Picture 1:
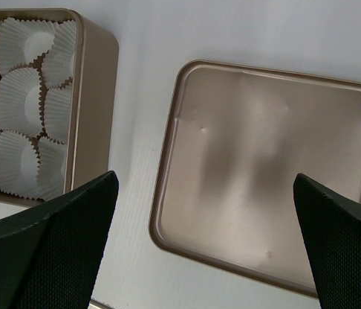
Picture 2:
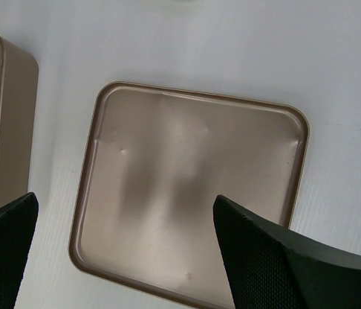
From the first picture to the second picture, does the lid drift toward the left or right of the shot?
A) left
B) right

A)

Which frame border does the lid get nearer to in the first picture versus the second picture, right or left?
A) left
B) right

B)

